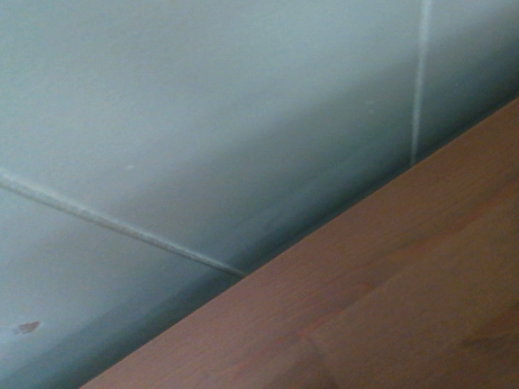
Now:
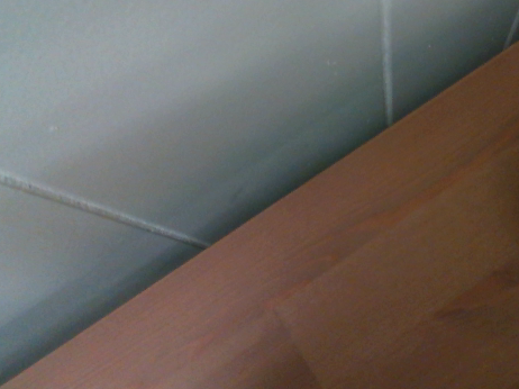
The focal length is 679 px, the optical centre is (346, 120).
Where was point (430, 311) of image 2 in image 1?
[458, 339]
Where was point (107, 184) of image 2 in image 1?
[162, 216]
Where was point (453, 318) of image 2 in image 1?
[479, 346]
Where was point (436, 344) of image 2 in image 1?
[463, 371]
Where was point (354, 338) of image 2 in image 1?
[385, 364]
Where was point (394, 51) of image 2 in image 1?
[424, 91]
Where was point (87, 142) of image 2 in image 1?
[154, 178]
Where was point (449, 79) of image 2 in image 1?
[469, 115]
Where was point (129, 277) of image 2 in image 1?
[164, 302]
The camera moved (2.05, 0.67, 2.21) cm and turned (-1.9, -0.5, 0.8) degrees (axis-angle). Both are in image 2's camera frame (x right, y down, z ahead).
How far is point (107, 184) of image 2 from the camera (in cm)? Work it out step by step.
Same point in image 1: (162, 216)
Lens distortion: small
With the camera's turn undone = (162, 216) rotated by (1.9, 0.5, -0.8) degrees = (170, 195)
Disparity in x = 170 - 107 = 63 px
Pixels from centre = 170 - 346 = -176 px
Depth = (focal length · move right - pixels from centre · move ahead) / disparity = (679 · 2.05 - (-176) · 2.21) / 63 = (1391.95 - (-388.96)) / 63 = 1780.91 / 63 = 28.3 cm
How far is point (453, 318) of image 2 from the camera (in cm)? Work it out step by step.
Same point in image 1: (479, 346)
Lens distortion: small
With the camera's turn undone = (479, 346) rotated by (1.9, 0.5, -0.8) degrees = (487, 320)
Disparity in x = 487 - 453 = 34 px
Pixels from centre = 487 - 346 = 141 px
Depth = (focal length · move right - pixels from centre · move ahead) / disparity = (679 · 2.05 - 141 · 2.21) / 34 = (1391.95 - 311.61) / 34 = 1080.34 / 34 = 31.8 cm
